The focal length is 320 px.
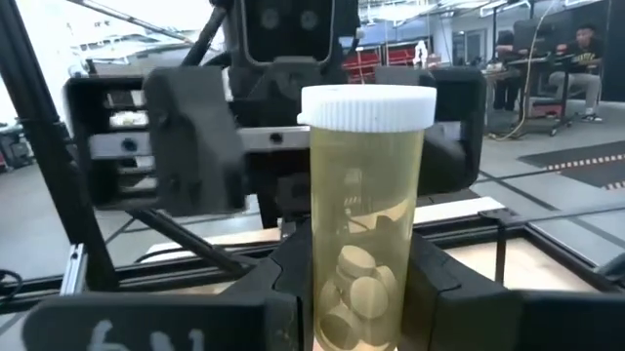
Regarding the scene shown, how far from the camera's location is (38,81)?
16.97 inches

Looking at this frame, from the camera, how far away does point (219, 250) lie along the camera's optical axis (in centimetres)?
53.1

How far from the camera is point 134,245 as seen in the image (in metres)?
2.596

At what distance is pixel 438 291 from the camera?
0.200 ft

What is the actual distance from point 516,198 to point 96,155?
3.247 meters

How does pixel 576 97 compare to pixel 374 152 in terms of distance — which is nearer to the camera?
pixel 374 152

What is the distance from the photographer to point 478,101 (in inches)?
6.15

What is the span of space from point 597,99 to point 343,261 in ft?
19.423

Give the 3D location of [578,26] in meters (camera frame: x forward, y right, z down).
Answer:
(4.243, 3.560, -2.047)

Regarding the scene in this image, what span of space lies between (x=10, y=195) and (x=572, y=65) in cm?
799.7

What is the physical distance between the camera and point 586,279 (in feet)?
1.389

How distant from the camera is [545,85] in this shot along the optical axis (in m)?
4.531

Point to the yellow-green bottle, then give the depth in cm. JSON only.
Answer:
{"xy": [366, 214], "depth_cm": 6.8}

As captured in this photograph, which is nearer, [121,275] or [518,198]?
[121,275]

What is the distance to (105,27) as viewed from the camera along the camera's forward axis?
13.198 ft

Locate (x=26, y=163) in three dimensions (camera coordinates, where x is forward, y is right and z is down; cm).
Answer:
(516.4, -478.9, -23.3)

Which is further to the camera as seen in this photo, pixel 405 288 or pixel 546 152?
pixel 546 152

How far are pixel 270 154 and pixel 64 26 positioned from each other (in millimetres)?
4660
